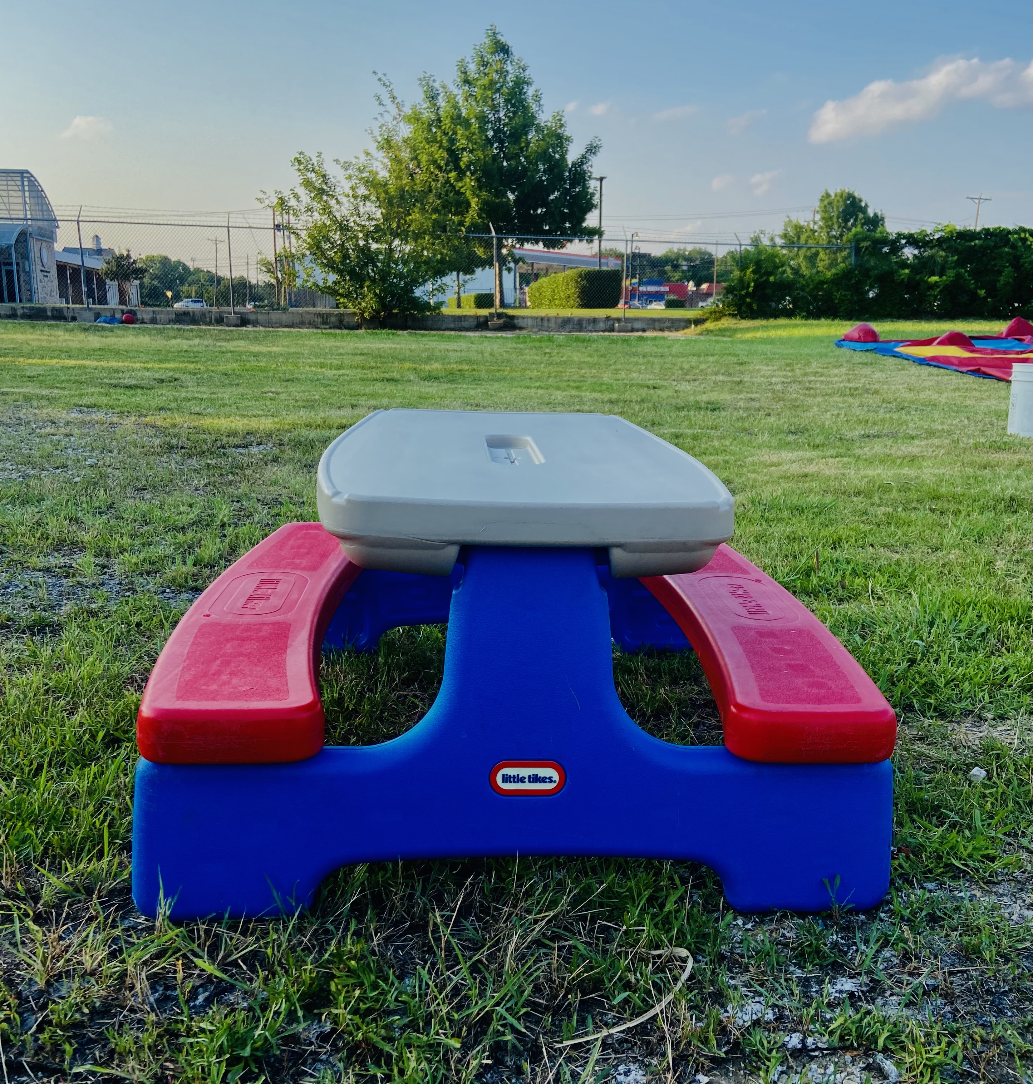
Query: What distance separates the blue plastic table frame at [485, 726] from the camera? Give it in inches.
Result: It's 69.0 in away.
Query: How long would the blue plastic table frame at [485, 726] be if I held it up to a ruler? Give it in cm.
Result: I make the blue plastic table frame at [485, 726] about 95.0 cm.
